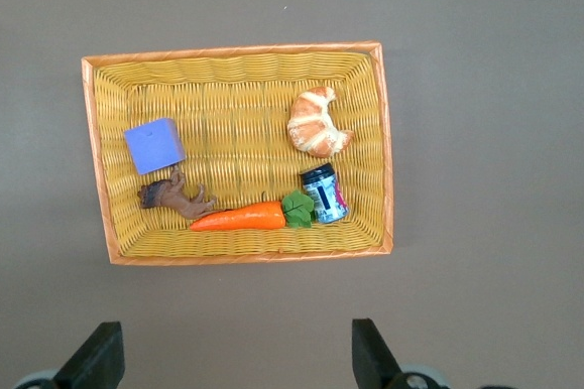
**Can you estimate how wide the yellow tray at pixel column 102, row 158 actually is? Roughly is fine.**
391 millimeters

